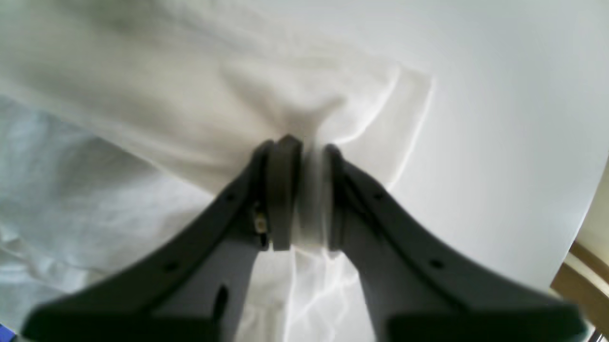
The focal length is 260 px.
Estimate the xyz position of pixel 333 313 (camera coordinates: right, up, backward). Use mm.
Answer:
(21, -105, -191)

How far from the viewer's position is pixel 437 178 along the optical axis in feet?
0.618

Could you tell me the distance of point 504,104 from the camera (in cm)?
18.9

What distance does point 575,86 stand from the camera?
203 millimetres

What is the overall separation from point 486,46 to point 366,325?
8.73 inches

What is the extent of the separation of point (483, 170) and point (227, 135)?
18.7cm

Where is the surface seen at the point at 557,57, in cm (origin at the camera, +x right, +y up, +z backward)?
(19.0, 8.6, -19.3)

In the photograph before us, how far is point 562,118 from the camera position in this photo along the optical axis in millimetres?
206

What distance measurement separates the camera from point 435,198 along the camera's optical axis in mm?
192

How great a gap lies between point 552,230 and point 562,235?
16 millimetres

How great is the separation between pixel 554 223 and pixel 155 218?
1.032ft

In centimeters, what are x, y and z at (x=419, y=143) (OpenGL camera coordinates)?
(7.8, 1.9, -17.8)

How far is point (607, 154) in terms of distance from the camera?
229 mm

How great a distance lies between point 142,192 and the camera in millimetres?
128

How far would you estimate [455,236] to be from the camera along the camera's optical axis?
204mm

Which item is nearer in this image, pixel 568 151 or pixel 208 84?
pixel 208 84

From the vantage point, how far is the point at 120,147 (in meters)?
0.123

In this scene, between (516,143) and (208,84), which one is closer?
(208,84)

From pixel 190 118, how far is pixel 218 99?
1.6 centimetres

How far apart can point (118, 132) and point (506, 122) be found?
0.249m

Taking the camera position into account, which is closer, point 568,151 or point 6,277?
point 6,277
